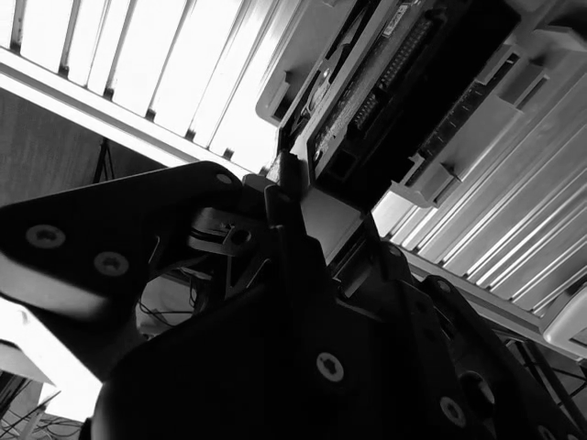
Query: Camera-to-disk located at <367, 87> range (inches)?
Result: 4.8
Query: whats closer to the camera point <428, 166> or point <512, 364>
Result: point <512, 364>
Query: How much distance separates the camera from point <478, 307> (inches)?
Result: 18.2
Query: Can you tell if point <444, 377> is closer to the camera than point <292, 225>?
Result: yes
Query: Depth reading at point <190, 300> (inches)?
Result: 53.5
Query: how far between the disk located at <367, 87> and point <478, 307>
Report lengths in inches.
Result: 17.1
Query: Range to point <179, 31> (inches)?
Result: 11.8
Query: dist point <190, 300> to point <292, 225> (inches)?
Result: 53.2
